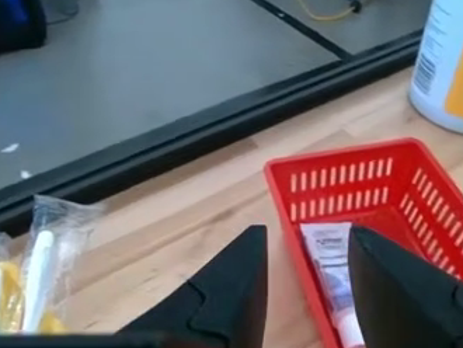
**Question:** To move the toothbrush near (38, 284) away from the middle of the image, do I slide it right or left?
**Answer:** left

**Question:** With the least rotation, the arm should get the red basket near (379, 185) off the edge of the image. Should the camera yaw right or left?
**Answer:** left

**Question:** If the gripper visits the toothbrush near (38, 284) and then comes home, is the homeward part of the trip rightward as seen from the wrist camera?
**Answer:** yes

